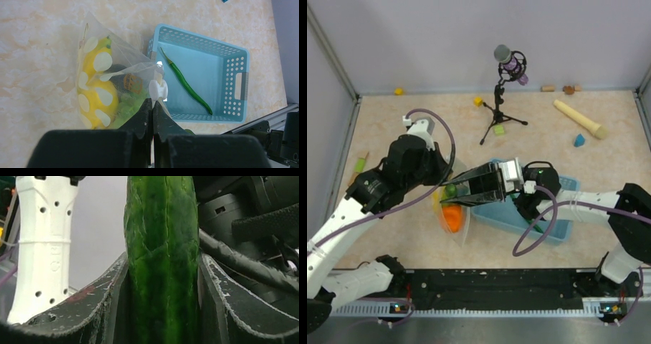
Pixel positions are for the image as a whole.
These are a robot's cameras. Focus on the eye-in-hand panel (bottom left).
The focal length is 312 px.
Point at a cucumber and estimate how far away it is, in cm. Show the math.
Position in the image: (162, 258)
Opposite edges: (127, 261), (199, 257)
Size in the image = √((199 − 127)² + (261 − 257)²) = 72 px
Real size ≈ 2.6 cm
Depth = focal length × real size / size in the image = 312 × 2.6 / 72 = 11.3 cm
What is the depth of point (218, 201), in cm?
19.5
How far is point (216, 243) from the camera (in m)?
0.147
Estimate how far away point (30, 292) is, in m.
0.366
